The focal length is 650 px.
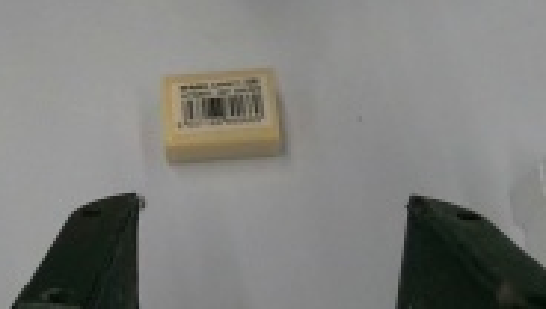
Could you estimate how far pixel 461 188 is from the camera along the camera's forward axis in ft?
0.622

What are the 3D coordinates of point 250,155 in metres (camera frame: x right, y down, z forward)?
(-0.007, 0.001, 0.187)

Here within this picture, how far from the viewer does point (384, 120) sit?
0.198 m

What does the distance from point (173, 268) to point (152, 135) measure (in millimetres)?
42

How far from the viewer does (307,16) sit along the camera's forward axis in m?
0.212

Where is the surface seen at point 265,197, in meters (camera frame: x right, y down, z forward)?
(-0.002, 0.012, 0.184)

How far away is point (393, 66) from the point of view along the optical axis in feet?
0.676

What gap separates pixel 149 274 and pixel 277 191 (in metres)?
0.043

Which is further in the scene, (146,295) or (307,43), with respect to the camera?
(307,43)

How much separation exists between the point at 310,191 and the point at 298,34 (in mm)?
54

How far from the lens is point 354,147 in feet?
0.633

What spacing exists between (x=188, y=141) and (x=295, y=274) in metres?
0.047

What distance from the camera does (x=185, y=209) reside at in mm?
180

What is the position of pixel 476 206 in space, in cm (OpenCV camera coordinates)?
(5.7, 1.5, 18.8)

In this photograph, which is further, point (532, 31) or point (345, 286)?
point (532, 31)

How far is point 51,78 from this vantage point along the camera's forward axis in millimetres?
195

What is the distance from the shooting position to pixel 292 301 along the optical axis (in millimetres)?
171

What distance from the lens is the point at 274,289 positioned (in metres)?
0.172

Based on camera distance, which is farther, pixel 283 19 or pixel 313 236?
pixel 283 19
